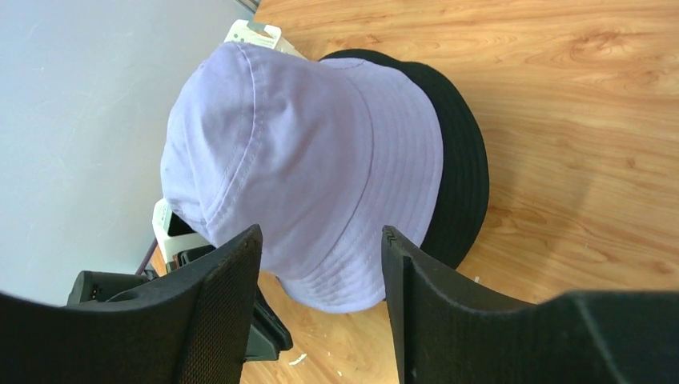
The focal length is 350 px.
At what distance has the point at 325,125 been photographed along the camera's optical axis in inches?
8.32

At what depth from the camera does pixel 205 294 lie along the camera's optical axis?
8.3cm

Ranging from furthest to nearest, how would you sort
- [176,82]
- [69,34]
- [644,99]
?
[176,82] → [69,34] → [644,99]

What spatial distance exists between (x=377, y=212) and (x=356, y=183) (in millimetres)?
25

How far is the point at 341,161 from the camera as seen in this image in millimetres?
219

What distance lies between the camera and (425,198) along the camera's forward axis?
23.7 centimetres

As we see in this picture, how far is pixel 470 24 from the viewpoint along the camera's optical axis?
0.416 meters

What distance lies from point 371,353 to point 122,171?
27.31 inches

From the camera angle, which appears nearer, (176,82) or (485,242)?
(485,242)

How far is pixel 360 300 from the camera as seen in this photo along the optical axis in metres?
0.251

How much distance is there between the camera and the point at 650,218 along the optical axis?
258 mm

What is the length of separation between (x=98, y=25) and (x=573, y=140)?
0.833 metres

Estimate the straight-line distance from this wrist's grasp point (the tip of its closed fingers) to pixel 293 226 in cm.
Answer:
7.4

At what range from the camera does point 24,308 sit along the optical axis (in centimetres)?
3.9

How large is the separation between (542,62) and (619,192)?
0.151m

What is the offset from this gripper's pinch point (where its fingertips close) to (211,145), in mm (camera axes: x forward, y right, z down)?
(46, -65, -45)

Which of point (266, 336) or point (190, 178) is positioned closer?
point (190, 178)

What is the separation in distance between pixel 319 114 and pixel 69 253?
2.675 feet

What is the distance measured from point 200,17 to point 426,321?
0.904 meters

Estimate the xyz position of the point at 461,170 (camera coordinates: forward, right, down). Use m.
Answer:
(0.247, 0.090, -0.014)

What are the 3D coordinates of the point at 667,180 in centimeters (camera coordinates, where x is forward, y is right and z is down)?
(25.8, 25.1, -0.7)

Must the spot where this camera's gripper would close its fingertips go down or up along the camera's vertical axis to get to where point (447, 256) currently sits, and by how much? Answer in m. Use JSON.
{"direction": "down", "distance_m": 0.031}

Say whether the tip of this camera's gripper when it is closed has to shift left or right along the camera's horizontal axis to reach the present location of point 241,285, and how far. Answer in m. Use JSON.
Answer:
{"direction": "left", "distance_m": 0.025}

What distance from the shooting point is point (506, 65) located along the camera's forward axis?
0.370 metres

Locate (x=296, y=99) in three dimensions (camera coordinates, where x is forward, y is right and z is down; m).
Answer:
(0.207, -0.024, -0.054)

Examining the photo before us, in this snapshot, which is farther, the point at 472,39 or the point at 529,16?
the point at 472,39

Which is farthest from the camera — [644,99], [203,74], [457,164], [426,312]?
[644,99]
